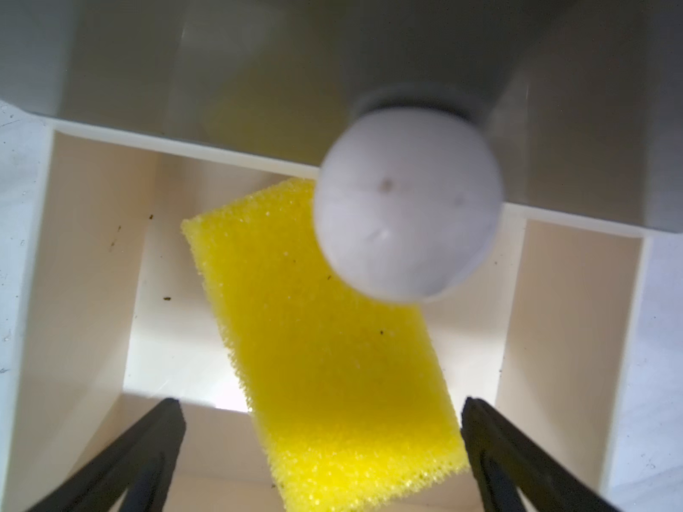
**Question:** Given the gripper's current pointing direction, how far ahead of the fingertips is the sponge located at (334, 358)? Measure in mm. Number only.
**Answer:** 11

